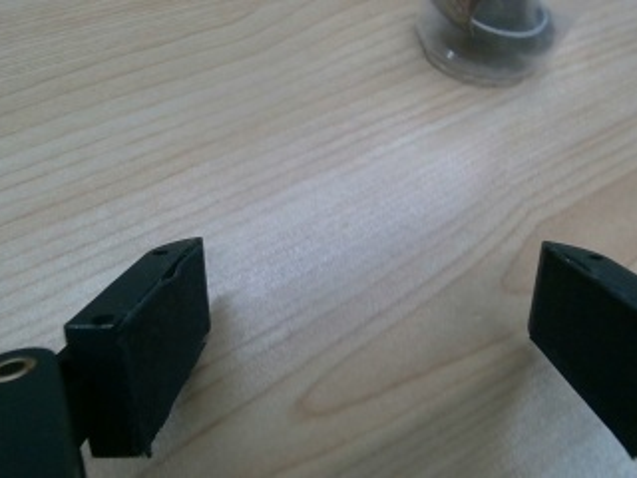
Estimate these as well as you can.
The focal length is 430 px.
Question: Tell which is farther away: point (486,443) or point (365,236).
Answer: point (365,236)

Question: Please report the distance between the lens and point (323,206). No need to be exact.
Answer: about 0.12 m

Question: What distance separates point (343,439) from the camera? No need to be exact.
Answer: about 0.09 m

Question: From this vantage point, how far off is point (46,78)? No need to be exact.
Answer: about 0.14 m

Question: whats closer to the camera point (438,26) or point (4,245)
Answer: point (4,245)

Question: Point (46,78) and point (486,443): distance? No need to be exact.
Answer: about 0.16 m

